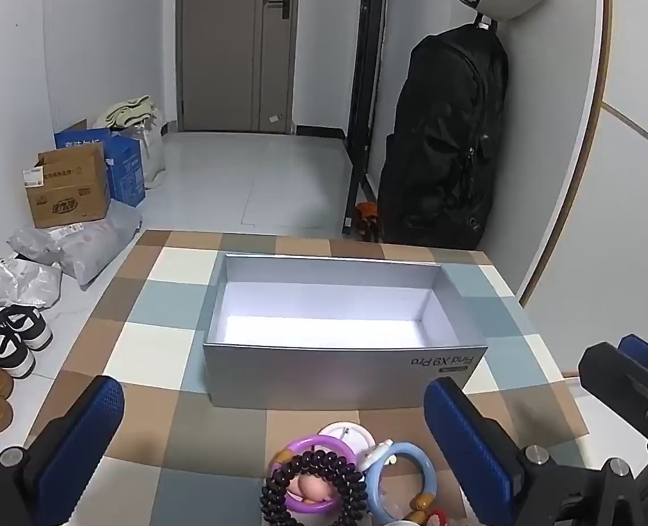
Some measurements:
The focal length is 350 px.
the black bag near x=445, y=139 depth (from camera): 51 centimeters.
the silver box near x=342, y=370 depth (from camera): 21 centimeters.
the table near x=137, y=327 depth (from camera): 26 centimeters.
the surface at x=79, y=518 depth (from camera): 12 centimeters.
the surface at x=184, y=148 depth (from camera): 202 centimeters.
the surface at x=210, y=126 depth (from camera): 239 centimeters.
